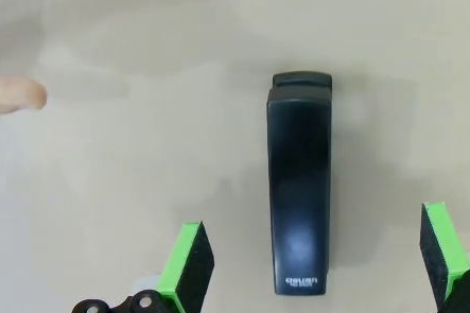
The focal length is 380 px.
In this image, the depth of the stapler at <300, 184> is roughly 17.1 centimetres.
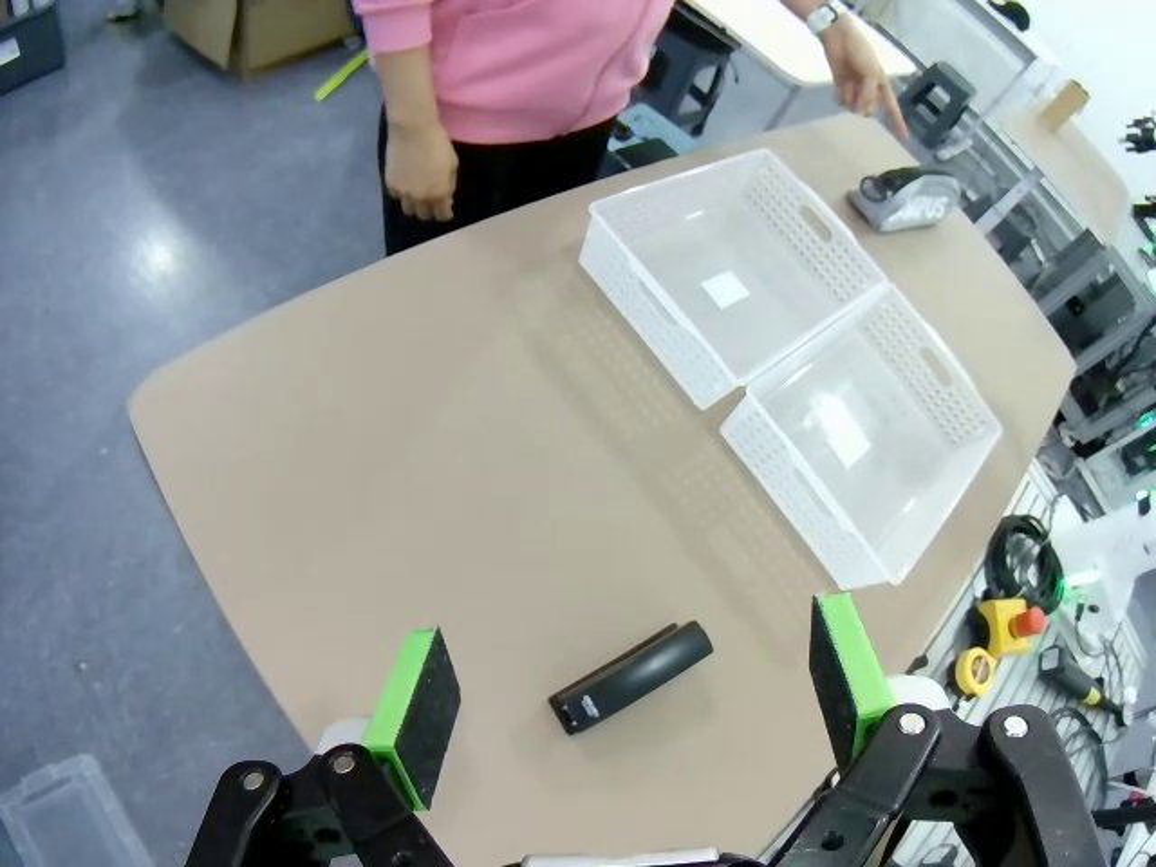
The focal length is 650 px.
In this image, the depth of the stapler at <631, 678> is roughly 43.5 centimetres.
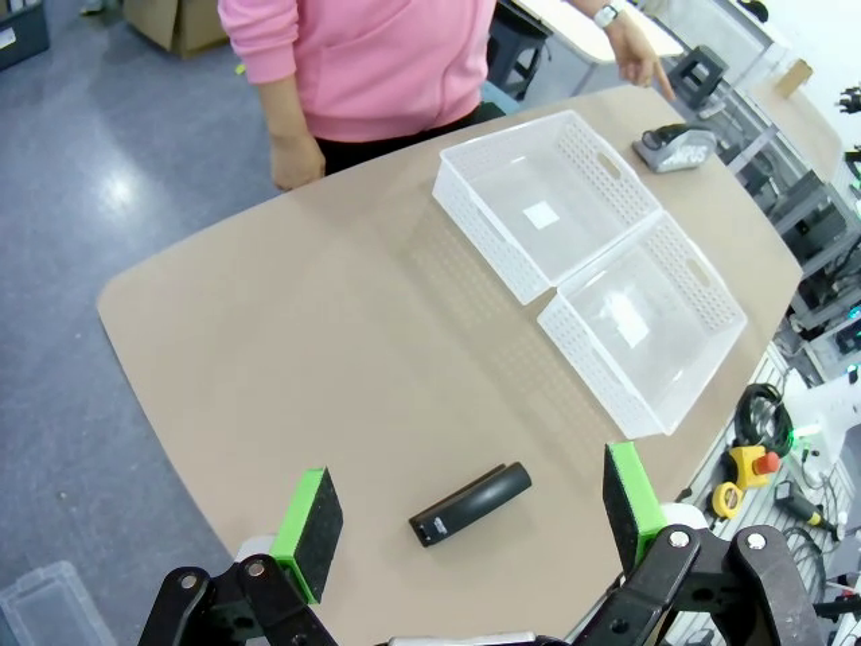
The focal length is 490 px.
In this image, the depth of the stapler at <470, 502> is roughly 43.6 centimetres.
